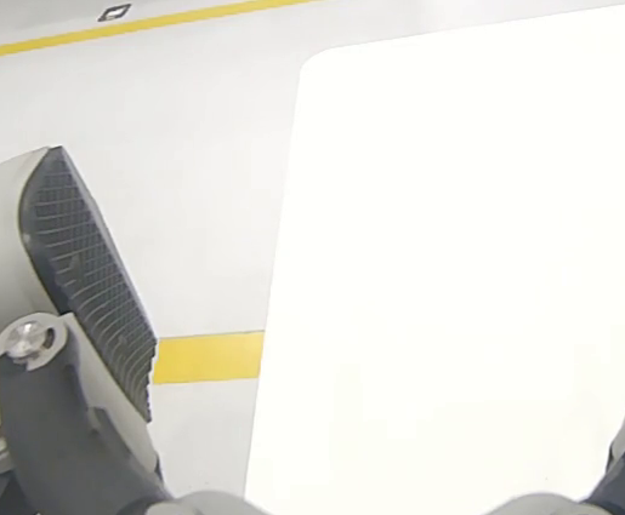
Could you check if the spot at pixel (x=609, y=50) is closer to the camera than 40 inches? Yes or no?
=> yes
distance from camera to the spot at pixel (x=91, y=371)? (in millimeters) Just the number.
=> 91
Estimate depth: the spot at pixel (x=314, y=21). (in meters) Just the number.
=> 1.879
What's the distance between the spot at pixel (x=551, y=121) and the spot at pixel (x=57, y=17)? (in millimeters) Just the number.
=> 2578
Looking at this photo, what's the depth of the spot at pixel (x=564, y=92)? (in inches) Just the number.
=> 15.6
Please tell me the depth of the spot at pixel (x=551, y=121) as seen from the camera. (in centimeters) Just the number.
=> 38.2
